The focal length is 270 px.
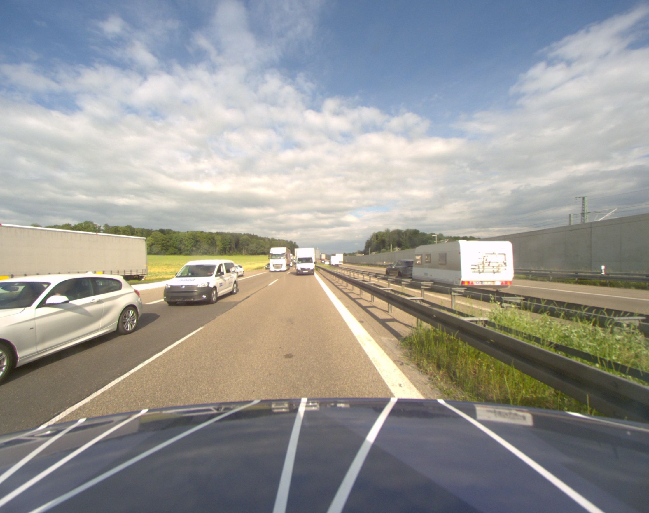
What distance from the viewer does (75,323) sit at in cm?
426

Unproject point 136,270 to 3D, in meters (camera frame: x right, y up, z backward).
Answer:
(-15.56, -1.19, -20.59)

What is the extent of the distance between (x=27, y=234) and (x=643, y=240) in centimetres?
4104

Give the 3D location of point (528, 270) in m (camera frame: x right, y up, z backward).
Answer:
(6.22, -0.44, -8.71)

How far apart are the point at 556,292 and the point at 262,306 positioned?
965 centimetres

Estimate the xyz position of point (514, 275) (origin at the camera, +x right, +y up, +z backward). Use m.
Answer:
(5.82, -0.61, -8.68)

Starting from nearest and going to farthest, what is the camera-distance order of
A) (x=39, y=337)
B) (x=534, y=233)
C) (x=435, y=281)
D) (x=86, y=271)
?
(x=39, y=337) < (x=435, y=281) < (x=86, y=271) < (x=534, y=233)

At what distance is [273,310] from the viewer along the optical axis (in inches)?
359

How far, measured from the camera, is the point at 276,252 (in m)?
41.9

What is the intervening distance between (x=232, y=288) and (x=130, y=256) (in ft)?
44.8

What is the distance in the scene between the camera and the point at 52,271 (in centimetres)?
1487

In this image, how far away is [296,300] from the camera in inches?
440

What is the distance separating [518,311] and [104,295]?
8.69m

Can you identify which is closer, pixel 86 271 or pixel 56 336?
pixel 56 336

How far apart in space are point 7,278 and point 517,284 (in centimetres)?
2331

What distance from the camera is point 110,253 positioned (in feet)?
60.8

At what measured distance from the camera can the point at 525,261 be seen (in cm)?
876

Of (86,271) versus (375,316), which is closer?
(375,316)

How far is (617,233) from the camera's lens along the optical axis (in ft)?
76.2

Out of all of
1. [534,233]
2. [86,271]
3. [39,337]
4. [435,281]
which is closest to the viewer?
[39,337]

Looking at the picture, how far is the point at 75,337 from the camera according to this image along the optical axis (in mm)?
4283

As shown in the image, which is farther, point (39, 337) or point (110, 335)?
point (110, 335)

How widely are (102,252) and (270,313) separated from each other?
17.3 metres
